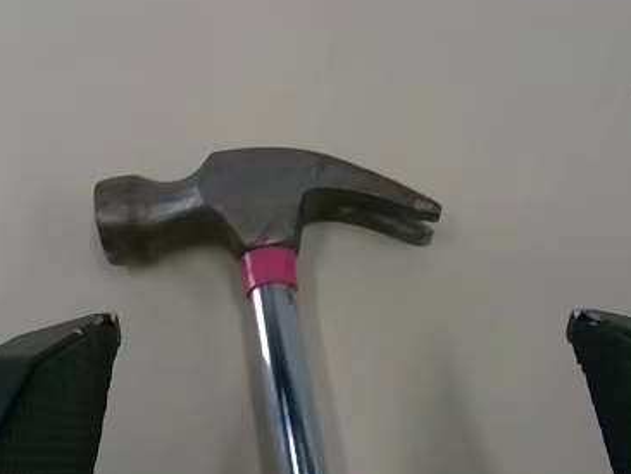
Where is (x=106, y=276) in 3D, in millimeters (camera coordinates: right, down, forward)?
(-51, 9, 160)

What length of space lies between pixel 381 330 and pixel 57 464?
0.091 m

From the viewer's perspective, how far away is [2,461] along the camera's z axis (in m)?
0.062

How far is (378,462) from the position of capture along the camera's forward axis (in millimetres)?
140

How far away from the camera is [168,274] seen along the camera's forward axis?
0.526 ft

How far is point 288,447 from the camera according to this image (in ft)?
0.429

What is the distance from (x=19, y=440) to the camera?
66 millimetres

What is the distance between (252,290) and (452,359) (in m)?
0.047

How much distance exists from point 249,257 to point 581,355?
7.2 cm

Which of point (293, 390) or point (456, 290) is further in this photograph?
point (456, 290)

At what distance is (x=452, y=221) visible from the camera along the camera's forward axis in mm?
166

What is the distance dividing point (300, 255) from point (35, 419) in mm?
98

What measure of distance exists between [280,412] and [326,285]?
0.036 meters

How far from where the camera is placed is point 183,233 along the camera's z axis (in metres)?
0.155

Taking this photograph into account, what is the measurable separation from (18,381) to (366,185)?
0.099m

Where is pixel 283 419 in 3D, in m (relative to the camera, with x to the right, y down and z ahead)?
(-0.007, 0.036, 0.133)

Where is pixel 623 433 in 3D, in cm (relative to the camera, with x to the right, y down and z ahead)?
(4.0, 2.6, 8.8)

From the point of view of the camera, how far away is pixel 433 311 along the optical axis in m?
0.155

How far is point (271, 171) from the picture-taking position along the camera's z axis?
0.512 ft
